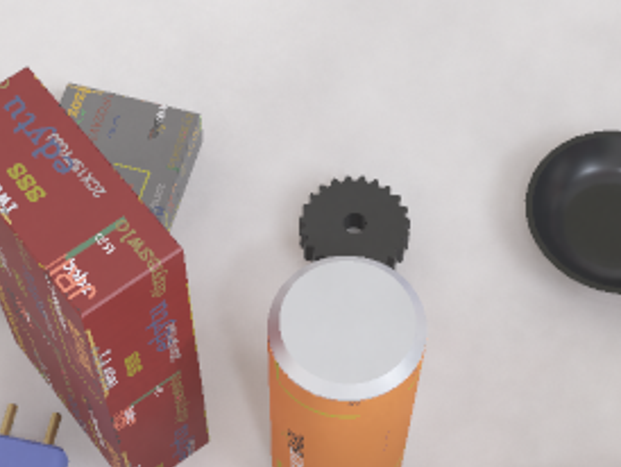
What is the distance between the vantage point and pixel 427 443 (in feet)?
1.997

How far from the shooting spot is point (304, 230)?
64.1 cm

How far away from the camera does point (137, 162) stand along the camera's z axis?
25.41 inches

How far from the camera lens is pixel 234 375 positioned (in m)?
0.622

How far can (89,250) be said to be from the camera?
1.501 ft

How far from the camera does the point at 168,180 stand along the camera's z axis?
2.103 feet
